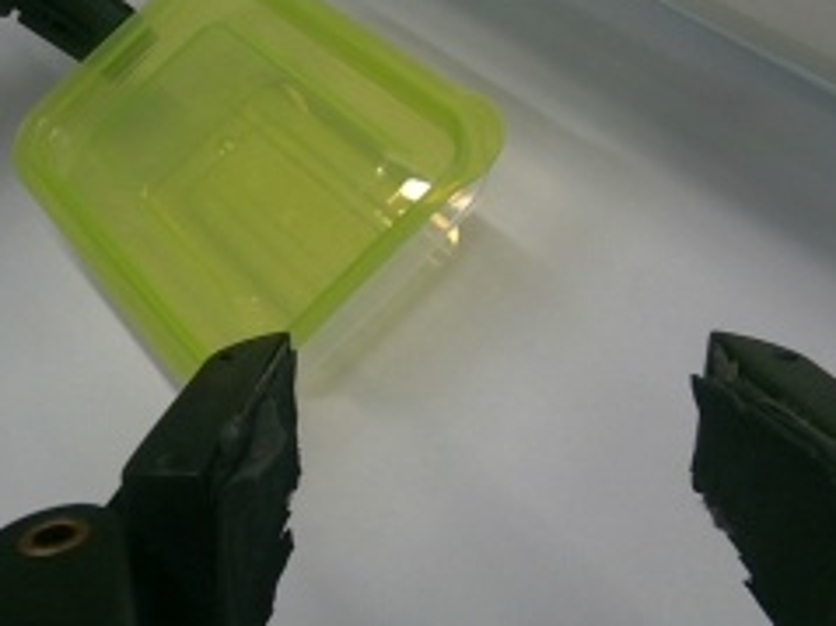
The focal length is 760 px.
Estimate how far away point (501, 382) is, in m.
0.23
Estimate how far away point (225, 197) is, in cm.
28.1
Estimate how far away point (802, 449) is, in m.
0.08
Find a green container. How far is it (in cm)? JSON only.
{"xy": [246, 152], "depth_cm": 28.5}
